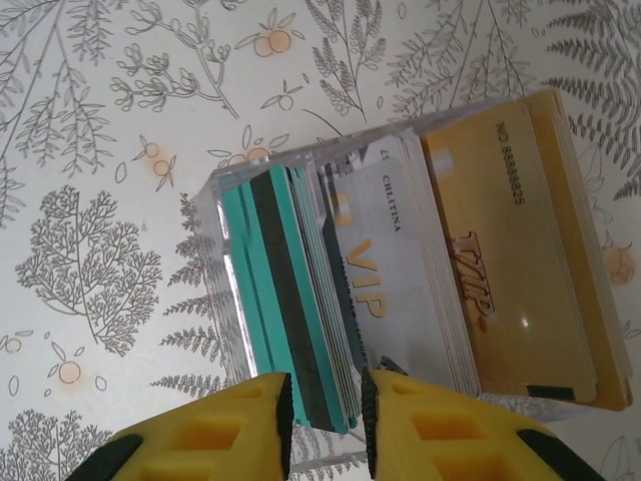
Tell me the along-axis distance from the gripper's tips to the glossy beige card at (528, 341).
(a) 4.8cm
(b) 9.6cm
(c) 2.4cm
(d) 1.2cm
c
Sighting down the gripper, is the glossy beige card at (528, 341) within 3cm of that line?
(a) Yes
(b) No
b
